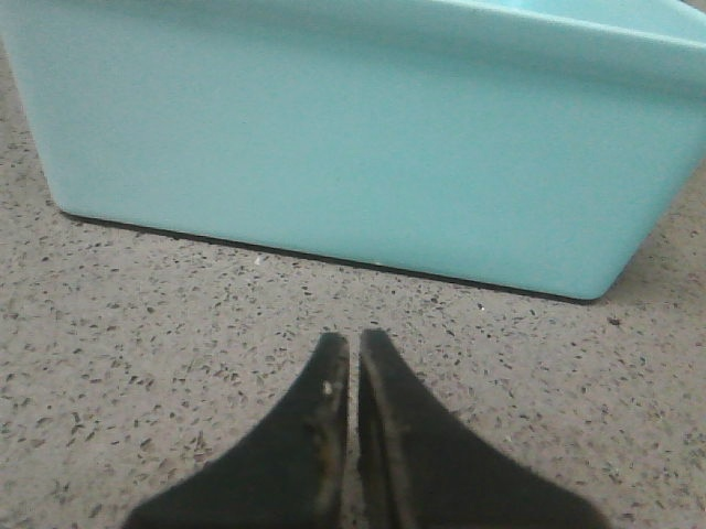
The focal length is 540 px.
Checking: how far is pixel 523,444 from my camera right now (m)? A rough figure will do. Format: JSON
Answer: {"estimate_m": 0.17}
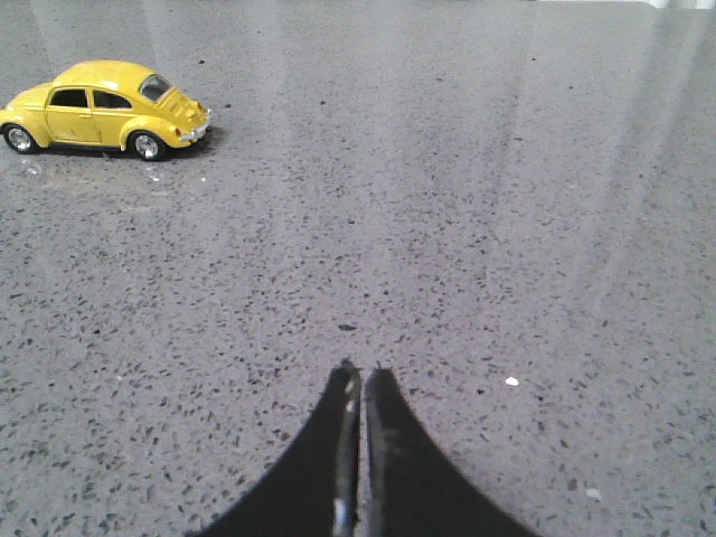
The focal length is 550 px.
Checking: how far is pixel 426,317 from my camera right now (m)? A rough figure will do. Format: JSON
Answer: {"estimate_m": 0.20}
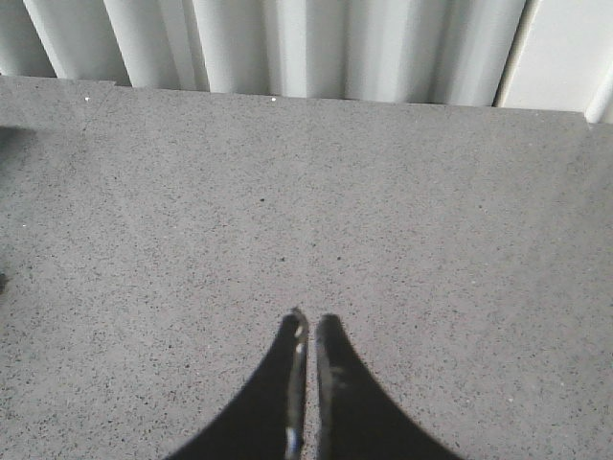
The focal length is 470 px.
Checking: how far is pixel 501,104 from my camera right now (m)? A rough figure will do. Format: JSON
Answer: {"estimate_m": 0.66}
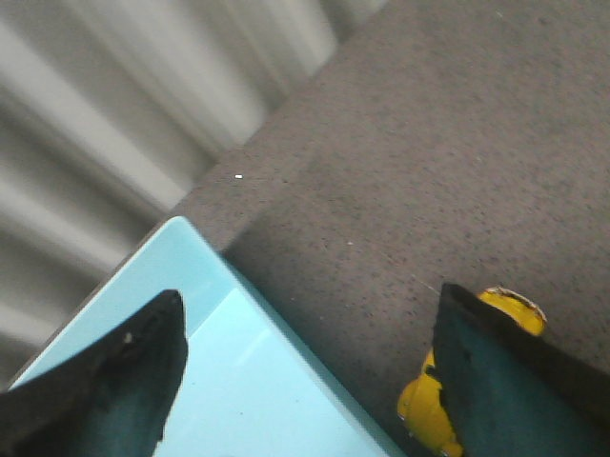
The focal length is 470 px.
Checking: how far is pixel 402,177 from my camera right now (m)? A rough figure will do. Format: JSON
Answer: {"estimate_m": 0.42}
